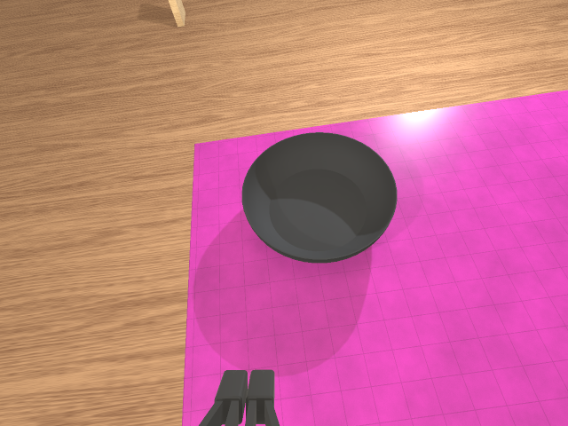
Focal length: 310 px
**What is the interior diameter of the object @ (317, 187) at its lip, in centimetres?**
22.9 cm.

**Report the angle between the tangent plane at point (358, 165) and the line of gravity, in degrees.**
41 deg.

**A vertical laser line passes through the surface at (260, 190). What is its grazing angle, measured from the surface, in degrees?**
45 deg.

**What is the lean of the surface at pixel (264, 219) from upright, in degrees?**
53 deg.

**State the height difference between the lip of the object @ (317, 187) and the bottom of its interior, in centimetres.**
5.4 cm.

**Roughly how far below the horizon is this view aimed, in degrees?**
59 deg.

